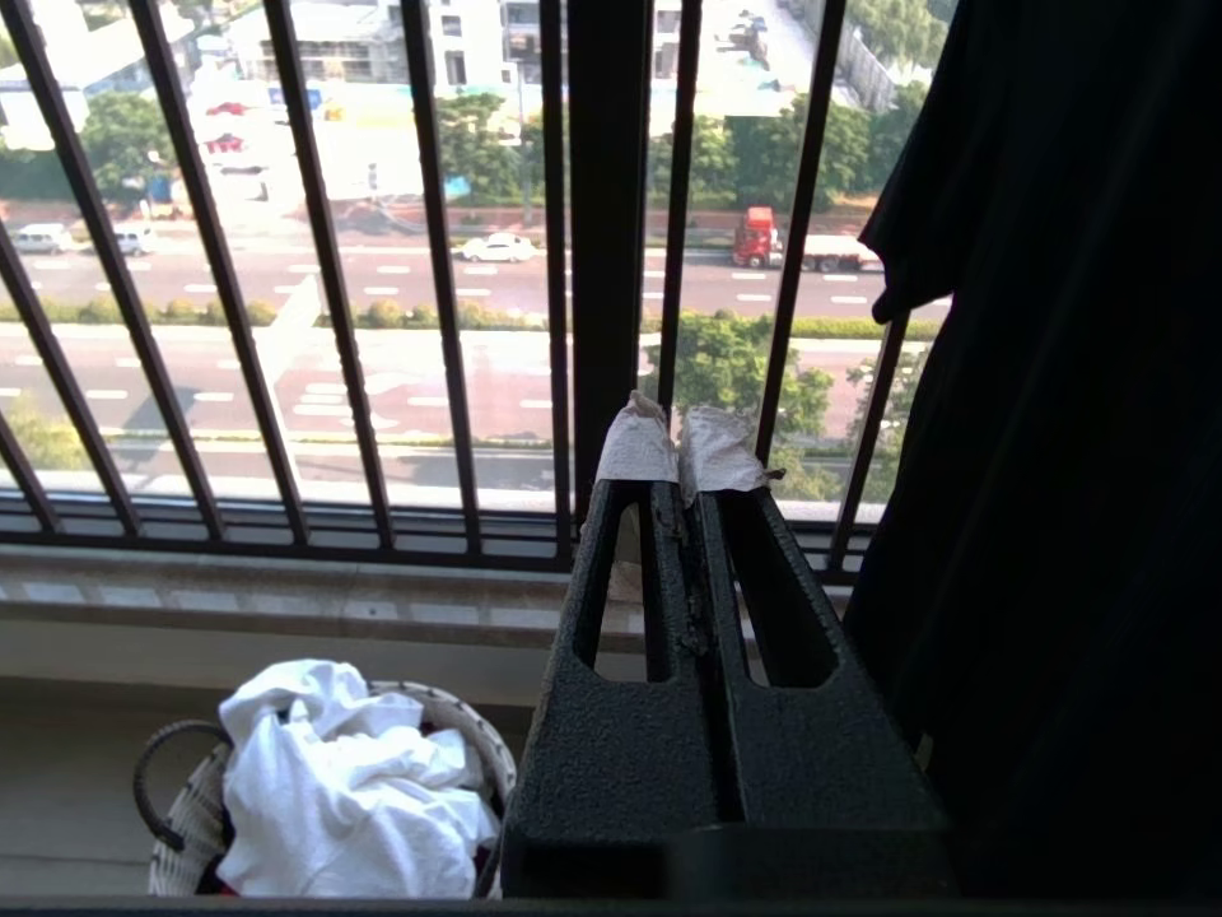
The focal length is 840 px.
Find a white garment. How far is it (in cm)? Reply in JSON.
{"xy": [365, 823], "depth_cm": 82.6}
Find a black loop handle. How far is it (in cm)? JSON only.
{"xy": [208, 727], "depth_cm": 94.9}
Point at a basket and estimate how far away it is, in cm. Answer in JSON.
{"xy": [196, 829], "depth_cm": 93.3}
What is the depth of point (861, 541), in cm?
118.8
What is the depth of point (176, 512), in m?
1.271
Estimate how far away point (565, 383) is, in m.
1.068
